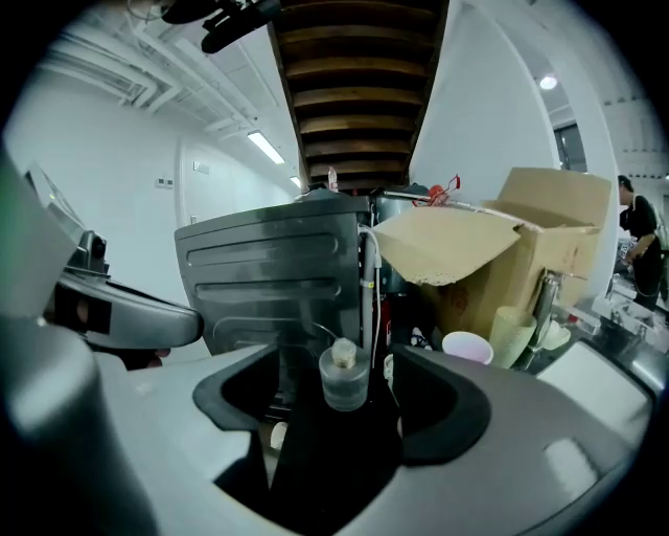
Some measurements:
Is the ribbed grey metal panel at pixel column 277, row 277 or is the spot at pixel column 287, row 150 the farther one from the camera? spot at pixel column 287, row 150
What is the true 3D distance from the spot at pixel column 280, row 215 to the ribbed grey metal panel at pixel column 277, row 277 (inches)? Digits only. 5.4
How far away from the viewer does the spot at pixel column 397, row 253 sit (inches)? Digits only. 12.3
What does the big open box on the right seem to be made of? Cardboard
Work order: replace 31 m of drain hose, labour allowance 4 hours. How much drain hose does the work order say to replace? The work order says to replace 31 m of drain hose.
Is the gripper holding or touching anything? It seems to have a clear container with a whitish top between its dark fingers.
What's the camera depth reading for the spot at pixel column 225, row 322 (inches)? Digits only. 15.3
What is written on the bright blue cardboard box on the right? The box is brown, not blue.
